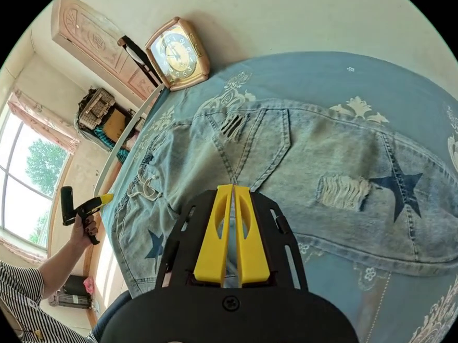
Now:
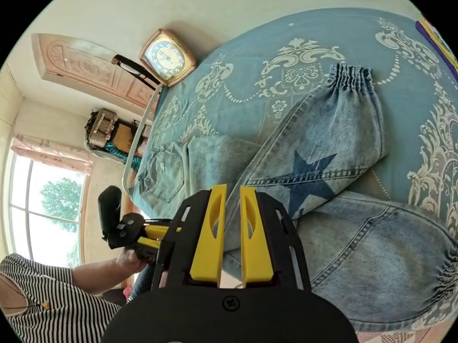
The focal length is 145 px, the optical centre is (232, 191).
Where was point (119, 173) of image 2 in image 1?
[103, 160]
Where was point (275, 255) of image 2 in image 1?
on the gripper
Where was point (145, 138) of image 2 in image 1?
[137, 132]
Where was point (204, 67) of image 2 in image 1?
[216, 82]
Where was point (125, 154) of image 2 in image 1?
[112, 143]
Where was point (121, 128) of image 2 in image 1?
[116, 113]
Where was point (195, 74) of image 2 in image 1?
[204, 88]
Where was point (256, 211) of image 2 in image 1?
moved
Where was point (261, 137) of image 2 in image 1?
hidden
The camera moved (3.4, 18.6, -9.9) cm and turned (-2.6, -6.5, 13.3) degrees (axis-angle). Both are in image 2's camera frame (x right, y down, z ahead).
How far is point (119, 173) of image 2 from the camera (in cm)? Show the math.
In image 1: (103, 160)
Lens distortion: too large to triangulate
Estimated depth ≈ 204.0 cm
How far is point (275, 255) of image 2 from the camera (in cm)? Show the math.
In image 1: it moves with the camera, so can't triangulate
Estimated depth ≈ 6.7 cm
